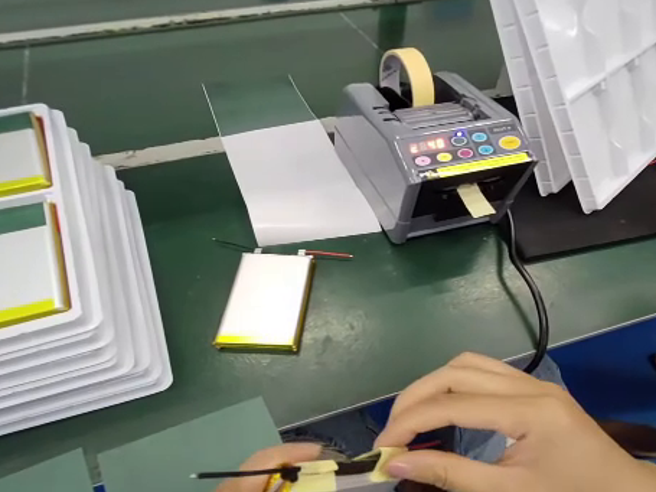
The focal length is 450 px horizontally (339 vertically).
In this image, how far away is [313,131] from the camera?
1.912 feet

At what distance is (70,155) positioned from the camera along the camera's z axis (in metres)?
0.401

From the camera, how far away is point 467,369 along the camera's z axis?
0.686 ft

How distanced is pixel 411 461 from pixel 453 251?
29.7 centimetres

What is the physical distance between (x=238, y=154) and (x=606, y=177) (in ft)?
1.334

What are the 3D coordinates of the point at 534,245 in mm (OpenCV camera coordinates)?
(203, -1, 425)

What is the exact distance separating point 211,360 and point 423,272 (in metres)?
0.215

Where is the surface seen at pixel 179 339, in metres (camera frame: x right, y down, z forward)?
(-0.123, 0.106, 0.388)

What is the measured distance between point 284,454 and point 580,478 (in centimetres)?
11.7

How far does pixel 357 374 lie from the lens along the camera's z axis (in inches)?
14.01

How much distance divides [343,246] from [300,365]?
157 millimetres

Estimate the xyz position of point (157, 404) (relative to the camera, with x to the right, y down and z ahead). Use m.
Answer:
(-0.130, 0.162, 0.352)

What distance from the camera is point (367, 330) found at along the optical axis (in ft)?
1.257

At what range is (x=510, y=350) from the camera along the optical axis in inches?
14.32

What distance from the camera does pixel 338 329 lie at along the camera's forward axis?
1.260 feet

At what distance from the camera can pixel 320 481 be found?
0.549 feet

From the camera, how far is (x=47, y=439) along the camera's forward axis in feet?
1.127

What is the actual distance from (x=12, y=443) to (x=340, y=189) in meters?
0.397
